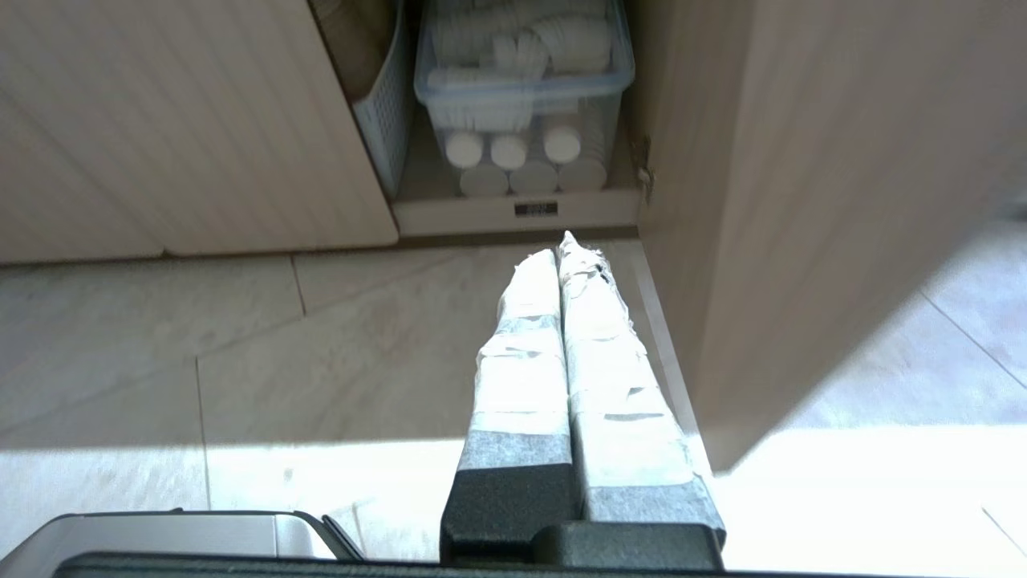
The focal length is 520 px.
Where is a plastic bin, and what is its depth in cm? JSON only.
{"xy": [525, 61], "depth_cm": 76.7}
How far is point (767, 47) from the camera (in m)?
0.39
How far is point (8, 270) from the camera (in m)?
1.00
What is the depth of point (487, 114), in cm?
74.1
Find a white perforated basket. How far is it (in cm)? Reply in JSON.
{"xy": [383, 111], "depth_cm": 79.7}
